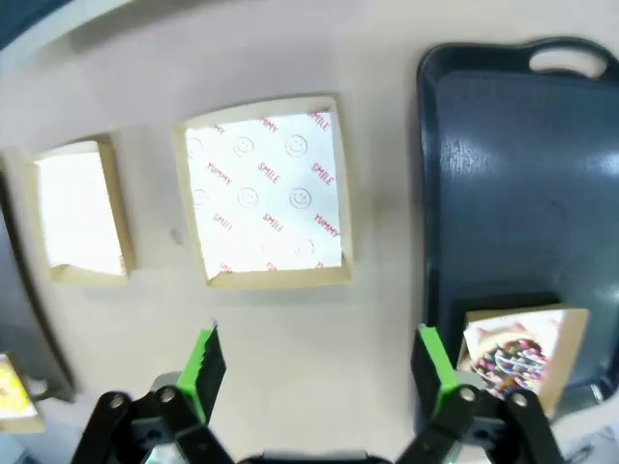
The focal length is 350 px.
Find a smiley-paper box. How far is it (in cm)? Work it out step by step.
Position in the image: (263, 173)
Edge pixels: (254, 103), (274, 286)
Size in pixels = sqrt((274 - 254)^2 + (286 - 103)^2) = 184 px
True size ≈ 15.4 cm
Depth = focal length * true size / size in pixels = 350 * 15.4 / 184 = 29.3 cm
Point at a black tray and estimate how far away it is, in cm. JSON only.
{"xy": [520, 140], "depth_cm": 24.6}
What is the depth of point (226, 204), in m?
0.301
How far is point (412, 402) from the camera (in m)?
0.356
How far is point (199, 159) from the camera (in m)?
0.287
